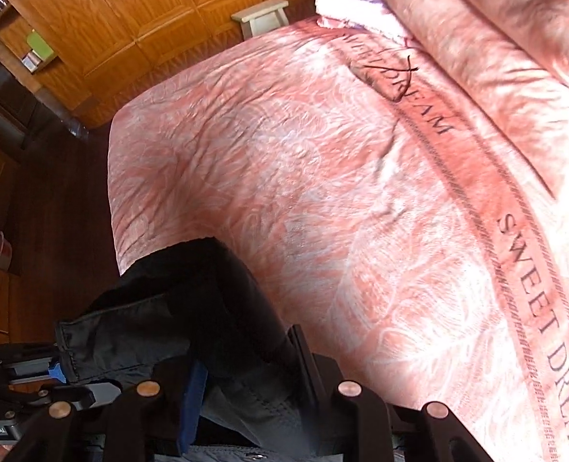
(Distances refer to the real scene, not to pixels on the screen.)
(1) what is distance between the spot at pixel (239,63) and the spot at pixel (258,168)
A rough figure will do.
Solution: 38 centimetres
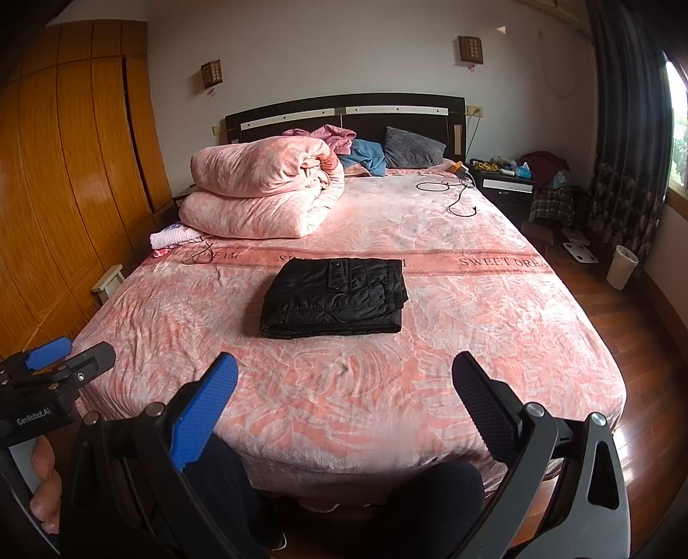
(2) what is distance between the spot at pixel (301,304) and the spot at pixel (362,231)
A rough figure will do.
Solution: 51 centimetres
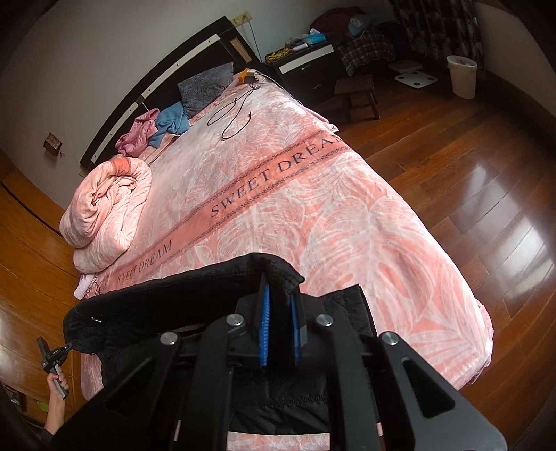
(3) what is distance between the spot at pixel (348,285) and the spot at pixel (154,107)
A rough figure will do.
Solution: 191 centimetres
